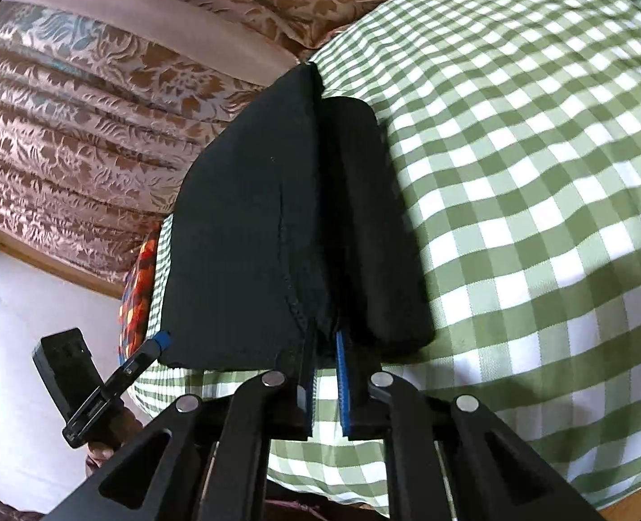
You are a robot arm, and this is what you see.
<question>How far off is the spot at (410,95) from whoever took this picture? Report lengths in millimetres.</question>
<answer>That's 190 mm.</answer>
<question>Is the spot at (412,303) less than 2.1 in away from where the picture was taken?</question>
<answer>no</answer>
